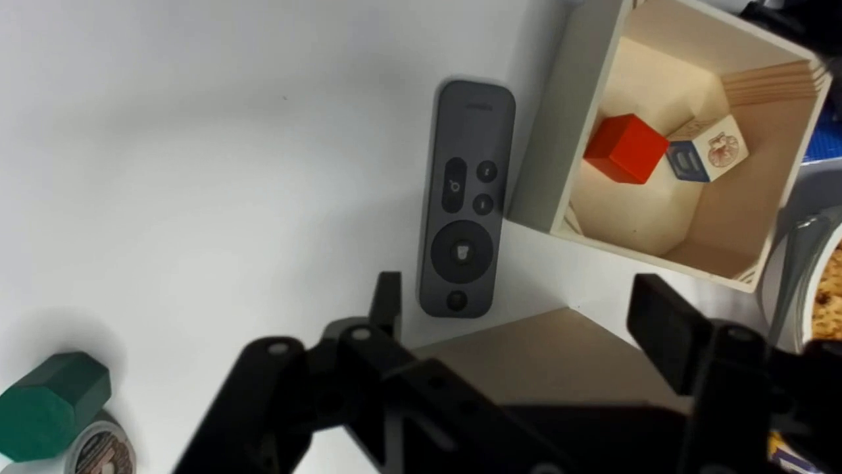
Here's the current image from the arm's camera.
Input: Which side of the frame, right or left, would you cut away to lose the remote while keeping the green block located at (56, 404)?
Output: Right.
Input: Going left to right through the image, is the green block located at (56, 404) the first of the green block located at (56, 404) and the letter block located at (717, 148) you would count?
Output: Yes.
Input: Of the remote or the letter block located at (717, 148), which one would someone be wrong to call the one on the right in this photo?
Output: The remote.
